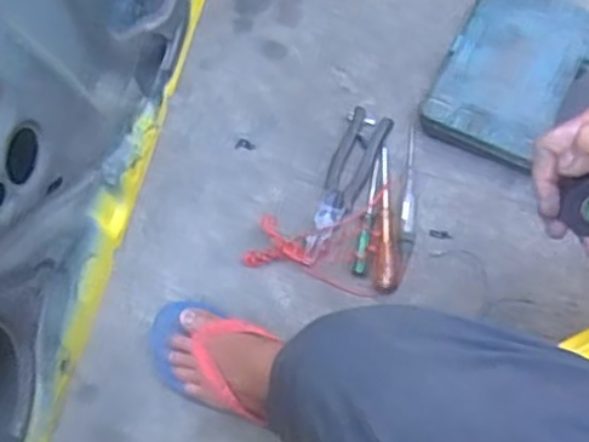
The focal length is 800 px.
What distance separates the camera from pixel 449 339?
432mm

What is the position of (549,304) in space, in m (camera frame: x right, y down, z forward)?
(0.302, 0.099, 0.926)

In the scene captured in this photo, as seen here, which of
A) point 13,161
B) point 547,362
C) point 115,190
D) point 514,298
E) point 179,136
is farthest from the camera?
point 179,136

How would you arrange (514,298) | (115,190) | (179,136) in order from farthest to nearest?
(179,136), (514,298), (115,190)

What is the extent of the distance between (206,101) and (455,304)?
42.9 cm

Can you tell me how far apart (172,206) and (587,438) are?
741mm

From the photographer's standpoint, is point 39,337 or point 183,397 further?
point 183,397

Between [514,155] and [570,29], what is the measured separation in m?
0.189

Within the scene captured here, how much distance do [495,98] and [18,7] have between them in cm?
61.8

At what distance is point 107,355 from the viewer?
0.982 meters

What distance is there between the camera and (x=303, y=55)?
1103mm

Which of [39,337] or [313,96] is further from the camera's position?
[313,96]

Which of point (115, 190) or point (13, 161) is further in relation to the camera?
point (115, 190)

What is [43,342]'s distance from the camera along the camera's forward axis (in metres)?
0.601

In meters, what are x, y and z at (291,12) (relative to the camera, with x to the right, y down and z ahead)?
(-0.003, -0.292, 1.125)

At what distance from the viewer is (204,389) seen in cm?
91.3

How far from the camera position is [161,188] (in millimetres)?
1060

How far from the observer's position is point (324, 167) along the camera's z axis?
1.043m

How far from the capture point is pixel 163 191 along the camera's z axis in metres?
1.060

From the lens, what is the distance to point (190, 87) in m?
1.096

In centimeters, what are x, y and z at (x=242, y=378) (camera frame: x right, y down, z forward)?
(-5.4, 17.0, 87.7)

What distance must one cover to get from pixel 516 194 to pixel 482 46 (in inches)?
7.60

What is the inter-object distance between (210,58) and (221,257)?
289 millimetres
